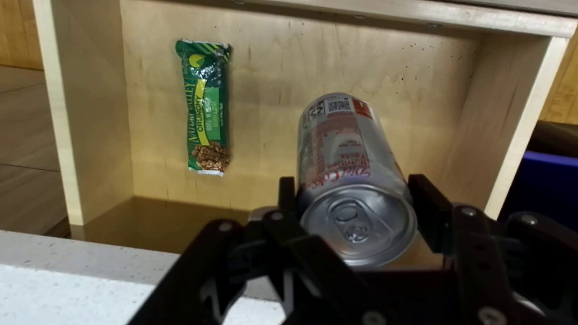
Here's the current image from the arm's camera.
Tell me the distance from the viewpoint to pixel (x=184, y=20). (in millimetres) Estimated at 309 mm.
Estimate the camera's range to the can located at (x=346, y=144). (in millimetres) It's roughly 165 mm from the lens.
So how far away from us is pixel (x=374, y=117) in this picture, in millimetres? Around 198 mm.
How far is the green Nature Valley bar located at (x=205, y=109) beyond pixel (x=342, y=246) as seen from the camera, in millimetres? About 154 mm.
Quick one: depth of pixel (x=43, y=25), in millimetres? Close to 239 mm.
